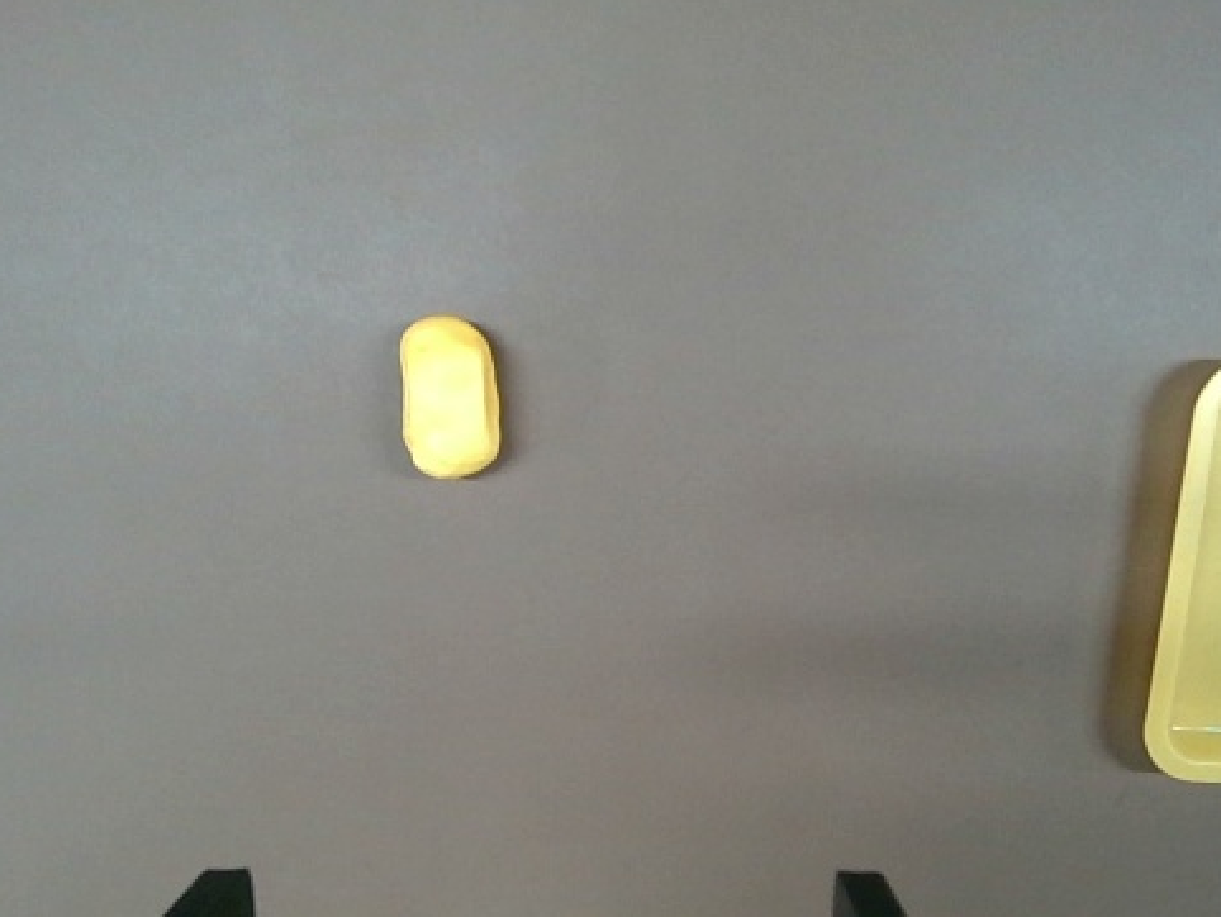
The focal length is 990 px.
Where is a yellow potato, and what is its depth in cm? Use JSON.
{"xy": [452, 391], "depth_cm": 55.0}
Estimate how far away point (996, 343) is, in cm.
57.9
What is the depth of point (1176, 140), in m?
0.554
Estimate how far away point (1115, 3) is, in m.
0.541
